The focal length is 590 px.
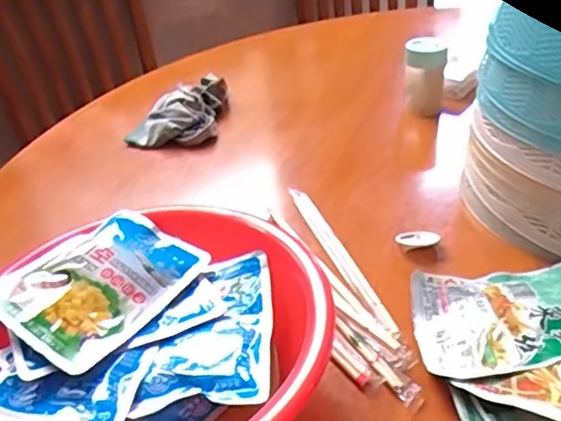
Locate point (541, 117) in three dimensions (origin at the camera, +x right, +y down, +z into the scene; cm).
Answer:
(19.1, -6.8, 42.9)

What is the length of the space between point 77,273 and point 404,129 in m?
0.450

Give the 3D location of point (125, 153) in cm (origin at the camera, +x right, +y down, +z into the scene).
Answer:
(-18.6, -6.8, 70.6)

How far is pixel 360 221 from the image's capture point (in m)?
0.539

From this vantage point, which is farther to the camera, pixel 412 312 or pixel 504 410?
pixel 412 312

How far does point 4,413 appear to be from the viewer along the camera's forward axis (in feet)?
1.063

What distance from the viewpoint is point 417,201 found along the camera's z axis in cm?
56.4

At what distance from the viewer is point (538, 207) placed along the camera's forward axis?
1.523ft

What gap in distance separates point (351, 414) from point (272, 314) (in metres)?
0.078

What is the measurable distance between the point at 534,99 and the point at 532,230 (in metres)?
0.106

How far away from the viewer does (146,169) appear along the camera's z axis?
667 millimetres

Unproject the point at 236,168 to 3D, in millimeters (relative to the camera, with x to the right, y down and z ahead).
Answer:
(-48, -46, 638)

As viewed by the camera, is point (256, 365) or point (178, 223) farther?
point (178, 223)

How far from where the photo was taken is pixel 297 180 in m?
0.602

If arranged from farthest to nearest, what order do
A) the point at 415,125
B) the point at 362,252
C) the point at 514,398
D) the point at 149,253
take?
1. the point at 415,125
2. the point at 362,252
3. the point at 149,253
4. the point at 514,398

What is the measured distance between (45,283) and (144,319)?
2.71 inches

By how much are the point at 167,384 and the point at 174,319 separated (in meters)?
0.052

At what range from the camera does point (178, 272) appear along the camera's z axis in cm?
40.5

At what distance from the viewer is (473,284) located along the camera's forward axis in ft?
1.466

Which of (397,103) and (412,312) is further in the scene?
(397,103)

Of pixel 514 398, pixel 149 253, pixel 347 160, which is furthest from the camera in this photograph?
pixel 347 160

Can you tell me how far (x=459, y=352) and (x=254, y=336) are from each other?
13.6 cm

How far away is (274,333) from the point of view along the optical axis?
1.190 ft
